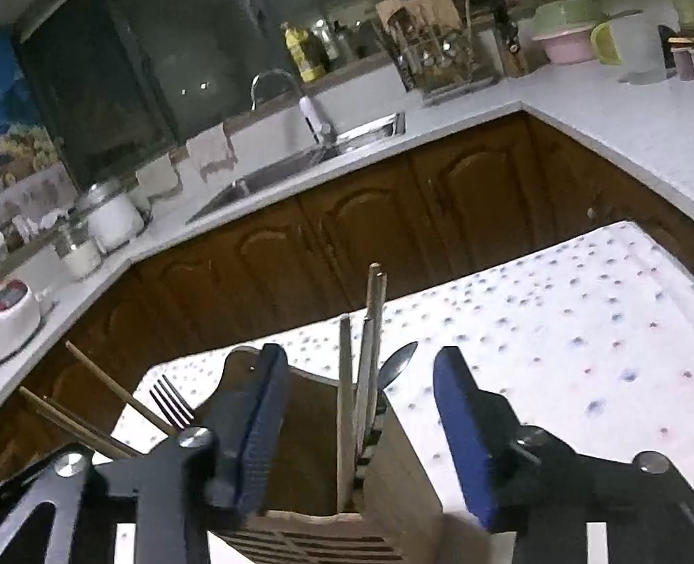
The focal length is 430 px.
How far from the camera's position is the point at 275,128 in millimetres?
1705

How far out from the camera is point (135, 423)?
0.559 m

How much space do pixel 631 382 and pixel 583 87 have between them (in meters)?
0.916

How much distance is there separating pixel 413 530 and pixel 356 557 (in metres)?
0.040

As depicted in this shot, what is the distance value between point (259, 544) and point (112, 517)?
22.7 centimetres

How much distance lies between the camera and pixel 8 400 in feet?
2.791

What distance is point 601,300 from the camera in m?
0.388

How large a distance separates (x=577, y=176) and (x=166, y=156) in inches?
66.91

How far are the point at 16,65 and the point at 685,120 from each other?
2861mm

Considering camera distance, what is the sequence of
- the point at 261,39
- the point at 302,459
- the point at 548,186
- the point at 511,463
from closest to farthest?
the point at 511,463 → the point at 302,459 → the point at 548,186 → the point at 261,39

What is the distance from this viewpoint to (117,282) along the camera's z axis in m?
1.388

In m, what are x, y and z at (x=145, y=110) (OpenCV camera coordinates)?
(-1.034, -0.849, 1.896)

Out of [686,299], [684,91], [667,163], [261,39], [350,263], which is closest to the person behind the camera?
[686,299]

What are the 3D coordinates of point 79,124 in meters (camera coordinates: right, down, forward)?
(-1.505, -0.840, 1.949)

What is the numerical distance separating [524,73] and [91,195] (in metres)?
1.820

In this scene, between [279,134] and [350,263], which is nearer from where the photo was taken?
[350,263]

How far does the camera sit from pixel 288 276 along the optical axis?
1417mm

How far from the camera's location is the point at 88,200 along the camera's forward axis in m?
1.615

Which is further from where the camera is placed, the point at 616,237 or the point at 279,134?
the point at 279,134

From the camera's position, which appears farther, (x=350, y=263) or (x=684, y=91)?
(x=350, y=263)

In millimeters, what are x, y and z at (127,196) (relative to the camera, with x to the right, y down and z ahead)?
(-997, -368, 1746)

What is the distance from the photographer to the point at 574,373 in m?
0.337

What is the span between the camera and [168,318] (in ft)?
5.168
